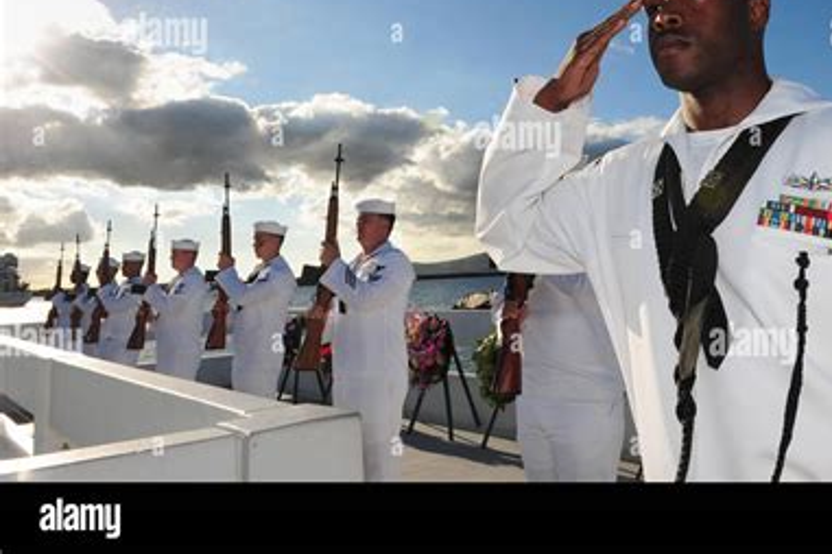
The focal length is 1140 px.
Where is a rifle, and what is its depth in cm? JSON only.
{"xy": [322, 293], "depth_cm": 475.7}
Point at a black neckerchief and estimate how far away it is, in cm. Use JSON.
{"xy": [699, 254], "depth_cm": 225.1}
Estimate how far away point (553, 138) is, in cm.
232.4
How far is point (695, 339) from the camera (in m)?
2.229
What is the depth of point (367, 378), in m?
4.806
